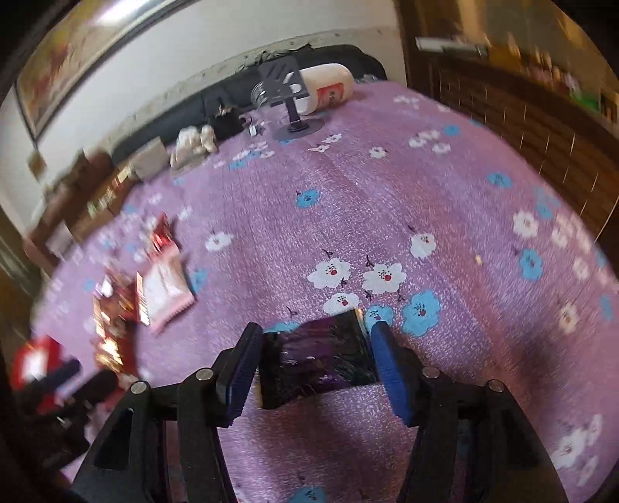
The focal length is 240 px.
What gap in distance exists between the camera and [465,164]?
175 millimetres

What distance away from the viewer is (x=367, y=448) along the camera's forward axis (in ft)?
0.286

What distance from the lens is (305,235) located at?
0.182 m

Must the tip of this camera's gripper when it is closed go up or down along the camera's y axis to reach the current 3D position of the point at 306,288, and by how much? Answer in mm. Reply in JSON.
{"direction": "up", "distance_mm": 22}

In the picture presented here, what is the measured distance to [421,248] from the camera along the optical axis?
0.479ft

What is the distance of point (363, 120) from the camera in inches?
11.31

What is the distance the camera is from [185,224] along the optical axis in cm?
23.4

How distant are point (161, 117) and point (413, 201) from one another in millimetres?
1605

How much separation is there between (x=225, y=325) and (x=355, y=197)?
0.468ft

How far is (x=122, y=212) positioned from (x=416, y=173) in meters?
0.483

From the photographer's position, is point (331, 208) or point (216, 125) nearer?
point (331, 208)

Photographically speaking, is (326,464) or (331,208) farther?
(331,208)

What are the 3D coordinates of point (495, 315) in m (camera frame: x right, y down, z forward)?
(0.103, 0.028, 0.107)

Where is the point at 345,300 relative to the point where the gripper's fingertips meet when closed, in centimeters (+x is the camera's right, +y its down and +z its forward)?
(1.6, -1.6, 1.2)

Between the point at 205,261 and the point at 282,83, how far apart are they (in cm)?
27.9

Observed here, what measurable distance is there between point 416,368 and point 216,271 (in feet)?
0.527

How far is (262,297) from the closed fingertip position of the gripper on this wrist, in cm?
4.9

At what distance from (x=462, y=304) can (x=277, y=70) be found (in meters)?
0.372

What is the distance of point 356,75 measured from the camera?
1021mm

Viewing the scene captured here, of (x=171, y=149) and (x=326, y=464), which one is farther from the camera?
(x=171, y=149)

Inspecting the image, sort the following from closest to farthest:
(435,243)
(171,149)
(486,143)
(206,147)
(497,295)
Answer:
(497,295), (435,243), (486,143), (206,147), (171,149)

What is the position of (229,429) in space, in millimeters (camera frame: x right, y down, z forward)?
(-49, 93, 106)

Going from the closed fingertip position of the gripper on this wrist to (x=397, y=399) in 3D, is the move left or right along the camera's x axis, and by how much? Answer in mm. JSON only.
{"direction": "right", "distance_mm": 28}

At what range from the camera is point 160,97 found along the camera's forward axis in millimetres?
1039

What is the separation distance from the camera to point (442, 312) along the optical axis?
118mm

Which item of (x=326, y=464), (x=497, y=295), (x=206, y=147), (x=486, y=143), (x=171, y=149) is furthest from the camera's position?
(x=171, y=149)

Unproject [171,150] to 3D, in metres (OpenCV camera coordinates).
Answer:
(-0.320, -0.256, 0.409)
